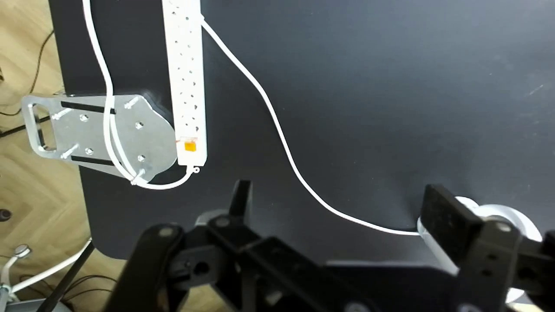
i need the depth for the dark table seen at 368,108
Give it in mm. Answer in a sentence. From where the picture was taken, the dark table seen at 368,108 is about 596 mm away.
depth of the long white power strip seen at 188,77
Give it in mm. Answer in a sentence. The long white power strip seen at 188,77 appears at a camera distance of 552 mm.
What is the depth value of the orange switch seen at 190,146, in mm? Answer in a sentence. From the lens, the orange switch seen at 190,146 is about 595 mm away.
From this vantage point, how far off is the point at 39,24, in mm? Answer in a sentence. The camera is separated from the point at 39,24 by 1228 mm.
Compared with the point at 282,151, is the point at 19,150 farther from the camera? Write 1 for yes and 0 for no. 1
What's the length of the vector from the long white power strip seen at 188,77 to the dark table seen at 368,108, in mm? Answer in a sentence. The direct distance between the long white power strip seen at 188,77 and the dark table seen at 368,108 works out to 331 mm.
